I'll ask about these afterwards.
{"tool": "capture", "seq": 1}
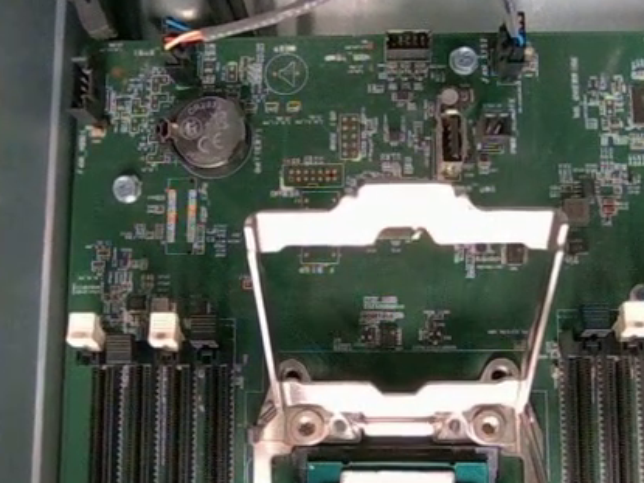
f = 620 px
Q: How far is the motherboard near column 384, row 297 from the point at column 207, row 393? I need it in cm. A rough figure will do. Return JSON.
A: {"result_cm": 5}
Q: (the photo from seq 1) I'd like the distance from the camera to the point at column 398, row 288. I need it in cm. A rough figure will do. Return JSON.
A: {"result_cm": 17}
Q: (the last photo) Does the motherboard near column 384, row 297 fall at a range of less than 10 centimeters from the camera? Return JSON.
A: {"result": false}
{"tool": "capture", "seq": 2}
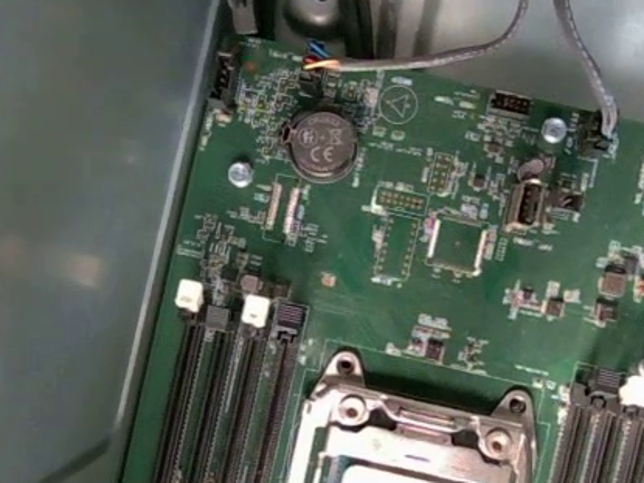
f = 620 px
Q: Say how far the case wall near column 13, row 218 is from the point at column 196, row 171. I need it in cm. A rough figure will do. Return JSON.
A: {"result_cm": 9}
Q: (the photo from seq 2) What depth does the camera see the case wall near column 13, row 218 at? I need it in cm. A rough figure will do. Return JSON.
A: {"result_cm": 12}
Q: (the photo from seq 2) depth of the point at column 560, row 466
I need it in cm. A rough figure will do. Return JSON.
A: {"result_cm": 18}
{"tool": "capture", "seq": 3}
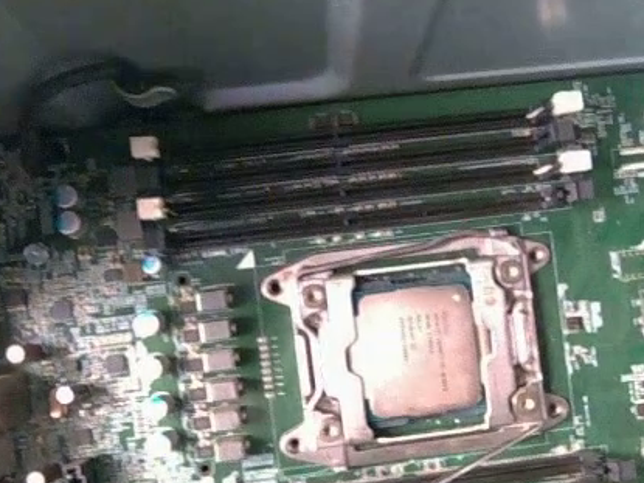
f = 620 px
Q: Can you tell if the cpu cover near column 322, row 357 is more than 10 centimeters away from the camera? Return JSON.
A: {"result": true}
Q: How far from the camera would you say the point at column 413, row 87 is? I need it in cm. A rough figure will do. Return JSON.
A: {"result_cm": 22}
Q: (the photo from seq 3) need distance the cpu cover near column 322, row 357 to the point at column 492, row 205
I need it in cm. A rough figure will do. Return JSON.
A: {"result_cm": 8}
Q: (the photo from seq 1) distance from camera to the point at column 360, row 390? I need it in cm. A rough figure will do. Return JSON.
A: {"result_cm": 15}
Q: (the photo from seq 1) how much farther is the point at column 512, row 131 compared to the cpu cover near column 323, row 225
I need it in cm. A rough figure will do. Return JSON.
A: {"result_cm": 5}
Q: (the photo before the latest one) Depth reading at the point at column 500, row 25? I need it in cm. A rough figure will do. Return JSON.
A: {"result_cm": 21}
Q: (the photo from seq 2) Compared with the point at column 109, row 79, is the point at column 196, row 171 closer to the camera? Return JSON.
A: {"result": false}
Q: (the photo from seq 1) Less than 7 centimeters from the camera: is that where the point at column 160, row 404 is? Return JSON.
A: {"result": false}
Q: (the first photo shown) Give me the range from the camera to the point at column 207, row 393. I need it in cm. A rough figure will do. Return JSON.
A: {"result_cm": 16}
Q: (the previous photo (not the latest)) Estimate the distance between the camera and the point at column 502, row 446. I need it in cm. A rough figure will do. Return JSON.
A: {"result_cm": 18}
